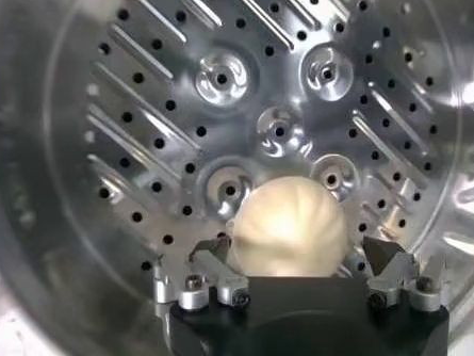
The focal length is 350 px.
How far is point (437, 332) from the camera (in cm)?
13.2
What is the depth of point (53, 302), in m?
0.158
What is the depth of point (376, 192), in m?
0.258
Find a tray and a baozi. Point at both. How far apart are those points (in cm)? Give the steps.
Tray: at (257, 102), depth ~ 23.0 cm
Baozi: at (288, 228), depth ~ 22.9 cm
Offset in the image plane ~ 8.5 cm
Depth offset = 23.0 - 22.9 = 0.1 cm
Straight-line distance = sqrt(offset in the image plane**2 + depth offset**2) = sqrt(8.5**2 + 0.1**2) = 8.5 cm
